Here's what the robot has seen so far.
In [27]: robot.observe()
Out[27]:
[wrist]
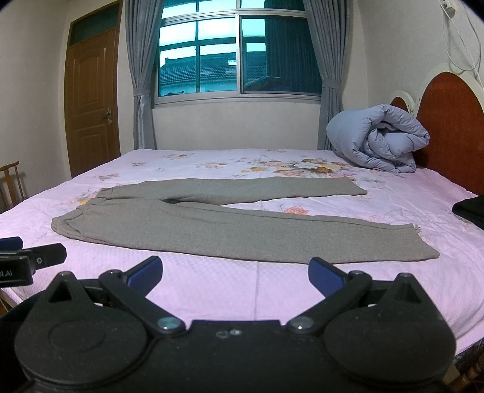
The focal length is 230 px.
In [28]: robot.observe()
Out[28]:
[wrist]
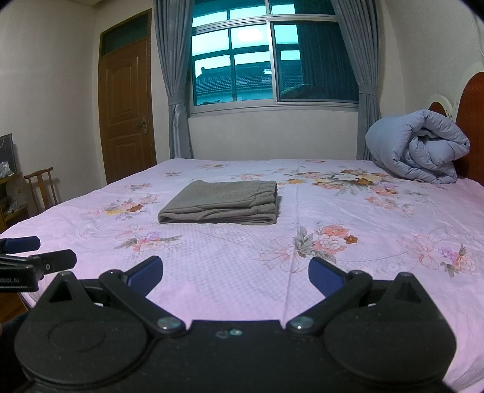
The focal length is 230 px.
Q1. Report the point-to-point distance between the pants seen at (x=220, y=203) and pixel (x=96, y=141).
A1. Looks like 245.4 centimeters.

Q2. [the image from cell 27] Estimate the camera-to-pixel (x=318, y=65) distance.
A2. That's 157.4 centimeters.

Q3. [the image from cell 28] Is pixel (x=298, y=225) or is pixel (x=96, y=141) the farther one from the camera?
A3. The farther one is pixel (x=96, y=141).

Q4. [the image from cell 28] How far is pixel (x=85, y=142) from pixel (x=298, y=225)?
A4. They're about 258.0 centimeters apart.

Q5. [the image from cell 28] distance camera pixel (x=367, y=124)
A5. The camera is 151.4 centimeters from pixel (x=367, y=124).

